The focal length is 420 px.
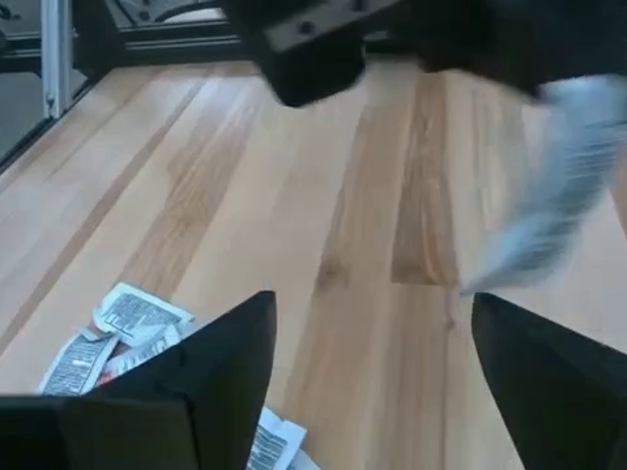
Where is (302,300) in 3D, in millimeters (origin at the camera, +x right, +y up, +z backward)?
(-6, -38, -244)

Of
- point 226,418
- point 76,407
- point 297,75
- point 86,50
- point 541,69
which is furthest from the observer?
point 86,50

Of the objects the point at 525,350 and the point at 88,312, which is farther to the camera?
the point at 88,312

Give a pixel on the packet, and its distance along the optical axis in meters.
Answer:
(570, 163), 0.097 meters

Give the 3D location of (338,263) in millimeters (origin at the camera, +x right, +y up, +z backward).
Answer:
(16, -17, -258)

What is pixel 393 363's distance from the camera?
0.684 ft

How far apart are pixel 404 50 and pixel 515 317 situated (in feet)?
1.298

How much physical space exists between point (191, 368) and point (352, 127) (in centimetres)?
31.4

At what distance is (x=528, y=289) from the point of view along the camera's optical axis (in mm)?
223

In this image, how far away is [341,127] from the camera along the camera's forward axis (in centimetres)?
35.8

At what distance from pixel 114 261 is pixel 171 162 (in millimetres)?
108

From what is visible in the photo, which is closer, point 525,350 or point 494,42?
point 525,350

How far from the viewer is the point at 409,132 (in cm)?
33.6

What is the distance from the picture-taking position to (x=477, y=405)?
188mm

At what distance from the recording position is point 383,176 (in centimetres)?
30.6

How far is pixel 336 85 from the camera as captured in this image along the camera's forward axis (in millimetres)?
180

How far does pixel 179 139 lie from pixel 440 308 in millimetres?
281

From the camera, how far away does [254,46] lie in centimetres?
16.8
